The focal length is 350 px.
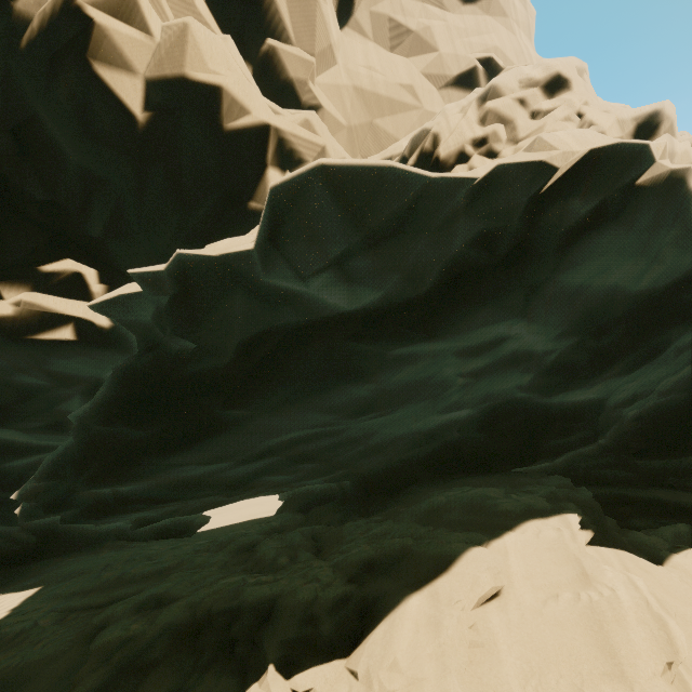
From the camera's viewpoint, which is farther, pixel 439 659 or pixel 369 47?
pixel 369 47

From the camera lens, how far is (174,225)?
982cm

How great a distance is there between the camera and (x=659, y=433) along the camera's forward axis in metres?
12.8

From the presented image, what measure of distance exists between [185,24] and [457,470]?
15453 mm

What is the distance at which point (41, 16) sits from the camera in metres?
8.09

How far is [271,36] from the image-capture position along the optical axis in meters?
12.4

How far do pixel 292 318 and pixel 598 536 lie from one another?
8.05 meters

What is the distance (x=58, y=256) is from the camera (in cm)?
894

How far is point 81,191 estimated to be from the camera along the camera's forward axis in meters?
9.40

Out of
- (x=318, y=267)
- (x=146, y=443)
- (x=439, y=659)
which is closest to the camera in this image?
(x=318, y=267)

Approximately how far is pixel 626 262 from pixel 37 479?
1083 cm

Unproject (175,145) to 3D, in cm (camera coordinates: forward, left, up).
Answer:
(894, 440, 518)

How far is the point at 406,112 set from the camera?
653 inches

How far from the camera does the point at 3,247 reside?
886cm

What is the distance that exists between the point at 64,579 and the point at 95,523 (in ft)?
17.5

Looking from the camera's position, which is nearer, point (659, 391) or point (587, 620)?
point (587, 620)

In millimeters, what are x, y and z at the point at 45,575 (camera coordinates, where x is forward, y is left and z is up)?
(10516, 9119, -6983)

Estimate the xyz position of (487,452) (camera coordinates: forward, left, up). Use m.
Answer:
(11.72, -4.78, -3.61)

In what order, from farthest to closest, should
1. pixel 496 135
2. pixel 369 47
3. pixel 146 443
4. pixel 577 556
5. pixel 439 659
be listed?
1. pixel 369 47
2. pixel 496 135
3. pixel 577 556
4. pixel 146 443
5. pixel 439 659

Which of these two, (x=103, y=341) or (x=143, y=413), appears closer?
(x=143, y=413)

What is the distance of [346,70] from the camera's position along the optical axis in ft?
50.1

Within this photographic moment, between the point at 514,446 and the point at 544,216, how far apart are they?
8841mm

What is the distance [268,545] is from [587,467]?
14.1 m
